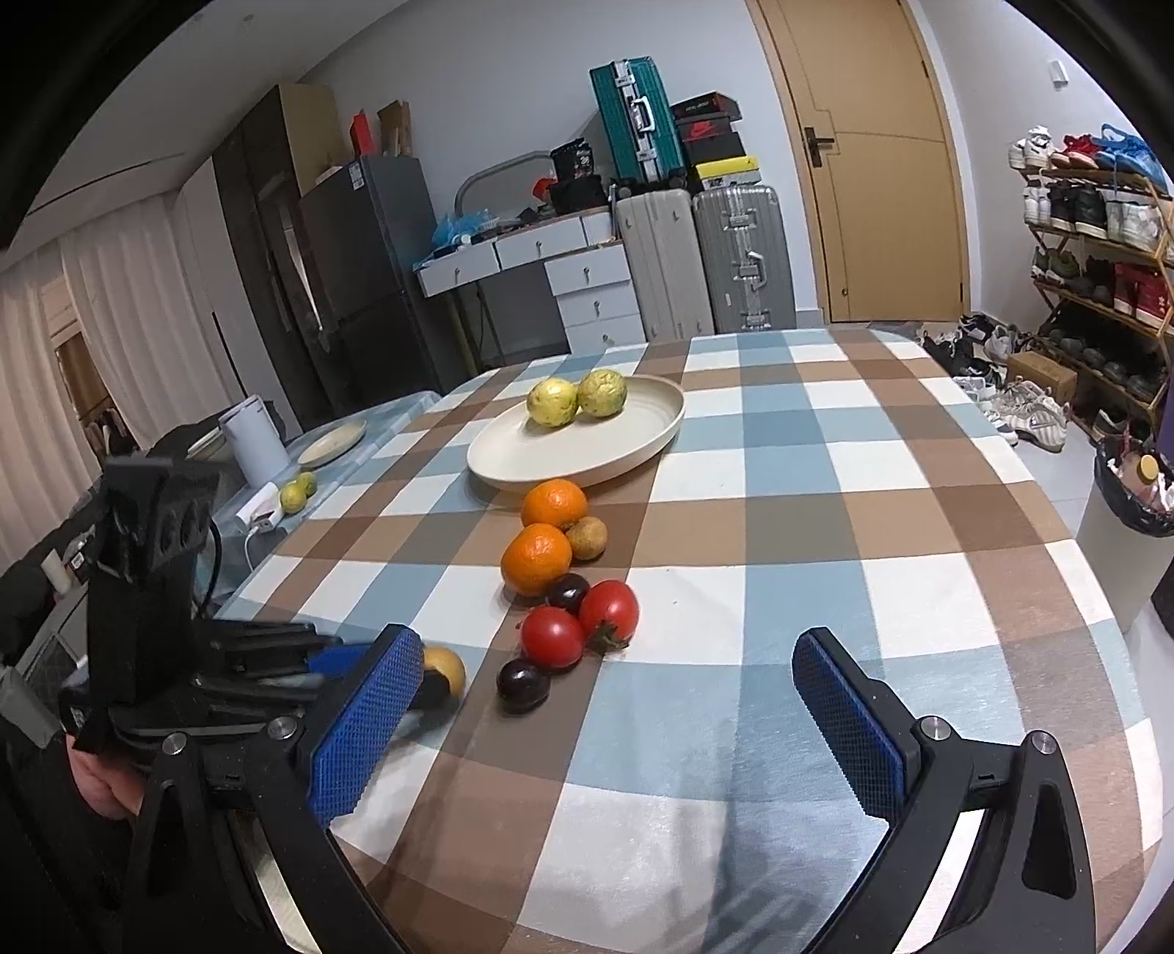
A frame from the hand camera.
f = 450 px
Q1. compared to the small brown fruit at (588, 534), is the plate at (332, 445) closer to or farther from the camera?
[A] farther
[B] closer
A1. [A] farther

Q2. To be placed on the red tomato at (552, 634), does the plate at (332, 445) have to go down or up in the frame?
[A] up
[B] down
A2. [B] down

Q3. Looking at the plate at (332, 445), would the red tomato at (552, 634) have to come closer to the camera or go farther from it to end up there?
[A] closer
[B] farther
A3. [B] farther

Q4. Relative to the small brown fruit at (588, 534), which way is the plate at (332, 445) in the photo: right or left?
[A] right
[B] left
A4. [B] left

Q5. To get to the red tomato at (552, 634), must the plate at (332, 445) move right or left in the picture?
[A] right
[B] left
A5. [A] right

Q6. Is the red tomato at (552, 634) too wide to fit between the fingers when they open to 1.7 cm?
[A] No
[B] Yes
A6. [B] Yes

